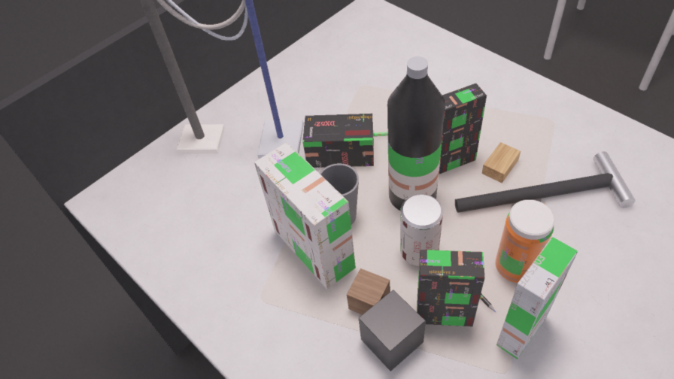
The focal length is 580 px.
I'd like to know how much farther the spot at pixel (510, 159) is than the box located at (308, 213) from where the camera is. 24.1 cm.
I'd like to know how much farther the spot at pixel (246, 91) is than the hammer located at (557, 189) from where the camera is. 25.7 cm.
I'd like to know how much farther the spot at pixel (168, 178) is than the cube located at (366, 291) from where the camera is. 24.3 cm.
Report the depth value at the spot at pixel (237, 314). 94.7 cm.
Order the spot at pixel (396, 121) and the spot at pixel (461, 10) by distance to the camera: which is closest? The spot at pixel (396, 121).
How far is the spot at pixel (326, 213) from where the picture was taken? 81.8 cm.
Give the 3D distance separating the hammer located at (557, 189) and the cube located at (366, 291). 39.7 cm.
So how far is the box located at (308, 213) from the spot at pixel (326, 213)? 2.6 cm.
